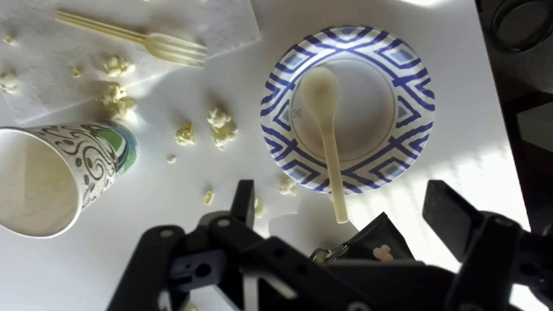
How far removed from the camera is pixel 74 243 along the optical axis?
0.386m

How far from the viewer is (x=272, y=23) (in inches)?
11.44

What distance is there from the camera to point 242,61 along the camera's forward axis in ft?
0.992

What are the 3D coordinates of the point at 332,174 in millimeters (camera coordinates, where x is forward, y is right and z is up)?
(290, 49, -16)

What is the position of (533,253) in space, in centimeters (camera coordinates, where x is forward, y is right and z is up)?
(11.0, 8.9, -3.4)

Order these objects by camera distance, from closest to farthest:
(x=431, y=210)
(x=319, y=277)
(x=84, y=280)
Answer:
(x=319, y=277) < (x=431, y=210) < (x=84, y=280)

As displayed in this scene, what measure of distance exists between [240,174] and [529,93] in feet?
3.386

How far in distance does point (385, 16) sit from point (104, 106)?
0.941 ft

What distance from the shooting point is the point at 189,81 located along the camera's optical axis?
0.313 meters

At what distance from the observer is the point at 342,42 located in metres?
0.261

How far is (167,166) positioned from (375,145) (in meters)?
0.217

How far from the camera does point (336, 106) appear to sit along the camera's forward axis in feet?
0.968

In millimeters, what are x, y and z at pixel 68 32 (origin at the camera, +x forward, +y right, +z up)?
(309, -205, 121)

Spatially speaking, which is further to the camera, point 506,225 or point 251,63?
point 251,63

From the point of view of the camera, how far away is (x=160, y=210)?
35.9 cm

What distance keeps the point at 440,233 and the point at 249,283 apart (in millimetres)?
97

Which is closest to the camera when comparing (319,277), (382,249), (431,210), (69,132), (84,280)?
(319,277)

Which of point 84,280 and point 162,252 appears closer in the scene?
point 162,252

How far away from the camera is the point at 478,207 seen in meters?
0.323

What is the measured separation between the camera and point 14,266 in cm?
40.6

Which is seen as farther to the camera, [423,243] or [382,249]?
[423,243]

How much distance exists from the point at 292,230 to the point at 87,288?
0.910 feet

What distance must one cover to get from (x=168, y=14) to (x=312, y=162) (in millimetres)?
194
